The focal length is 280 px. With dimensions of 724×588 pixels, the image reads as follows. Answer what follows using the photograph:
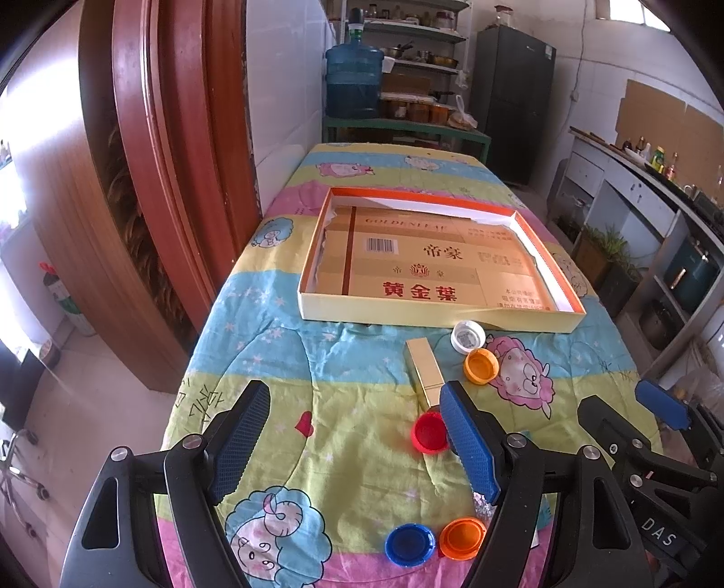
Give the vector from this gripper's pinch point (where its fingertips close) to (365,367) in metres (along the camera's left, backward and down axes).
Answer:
(-0.007, -0.090, 0.012)

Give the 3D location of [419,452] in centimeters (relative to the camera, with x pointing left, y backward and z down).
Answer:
(-4.4, -17.5, 10.0)

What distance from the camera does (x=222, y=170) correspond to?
26.1 cm

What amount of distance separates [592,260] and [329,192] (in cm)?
146.3

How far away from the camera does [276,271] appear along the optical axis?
293 mm

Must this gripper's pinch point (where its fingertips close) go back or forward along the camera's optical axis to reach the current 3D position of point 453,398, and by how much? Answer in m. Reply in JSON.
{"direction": "back", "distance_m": 0.030}

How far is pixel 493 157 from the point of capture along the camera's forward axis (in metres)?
1.90

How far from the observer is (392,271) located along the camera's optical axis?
29.9 cm

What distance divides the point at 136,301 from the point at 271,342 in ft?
1.26

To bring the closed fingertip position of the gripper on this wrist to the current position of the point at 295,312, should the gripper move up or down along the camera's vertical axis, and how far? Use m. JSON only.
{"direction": "up", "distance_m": 0.033}

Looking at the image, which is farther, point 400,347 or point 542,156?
point 542,156

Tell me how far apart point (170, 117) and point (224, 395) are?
0.944ft

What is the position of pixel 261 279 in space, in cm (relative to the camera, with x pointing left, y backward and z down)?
(10.2, -28.6, -3.2)

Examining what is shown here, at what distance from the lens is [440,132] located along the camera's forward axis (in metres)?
1.08

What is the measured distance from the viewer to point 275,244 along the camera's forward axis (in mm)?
332

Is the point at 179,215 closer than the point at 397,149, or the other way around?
the point at 179,215

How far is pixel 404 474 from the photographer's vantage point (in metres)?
0.16

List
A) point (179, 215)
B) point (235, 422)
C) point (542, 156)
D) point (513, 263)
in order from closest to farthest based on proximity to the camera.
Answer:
point (235, 422)
point (179, 215)
point (513, 263)
point (542, 156)

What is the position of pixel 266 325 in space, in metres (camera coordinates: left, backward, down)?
(0.082, -0.246, 0.015)

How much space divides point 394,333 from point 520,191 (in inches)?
99.33

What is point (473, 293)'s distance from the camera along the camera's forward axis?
0.934 ft

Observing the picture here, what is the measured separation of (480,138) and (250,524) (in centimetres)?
149.9

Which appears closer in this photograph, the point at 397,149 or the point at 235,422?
the point at 235,422

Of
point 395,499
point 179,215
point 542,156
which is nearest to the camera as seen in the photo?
point 395,499

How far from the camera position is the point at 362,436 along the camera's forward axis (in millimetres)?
182

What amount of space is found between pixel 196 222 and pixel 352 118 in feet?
3.66

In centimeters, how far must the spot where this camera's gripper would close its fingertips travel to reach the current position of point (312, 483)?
8.8
